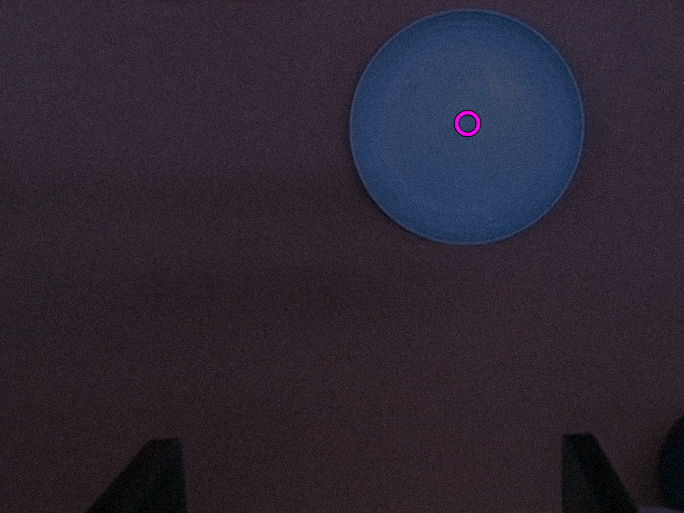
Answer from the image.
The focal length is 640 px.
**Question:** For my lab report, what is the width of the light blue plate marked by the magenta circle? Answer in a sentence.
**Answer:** It measures about 20 cm.

